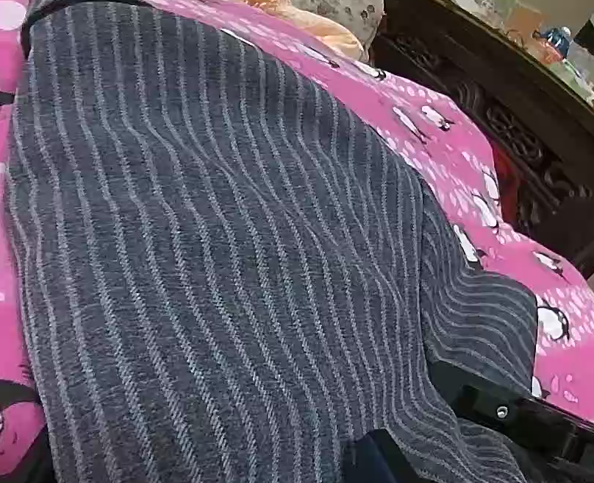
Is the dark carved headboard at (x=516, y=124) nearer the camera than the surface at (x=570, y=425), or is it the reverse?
the surface at (x=570, y=425)
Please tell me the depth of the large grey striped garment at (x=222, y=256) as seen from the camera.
roughly 12.6cm
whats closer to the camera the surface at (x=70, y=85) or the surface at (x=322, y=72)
the surface at (x=70, y=85)
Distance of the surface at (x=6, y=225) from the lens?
roughly 13.6cm
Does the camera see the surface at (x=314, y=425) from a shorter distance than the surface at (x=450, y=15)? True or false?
true
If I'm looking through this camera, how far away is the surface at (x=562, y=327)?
roughly 39.8cm
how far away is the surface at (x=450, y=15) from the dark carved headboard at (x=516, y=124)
roughly 36.6cm
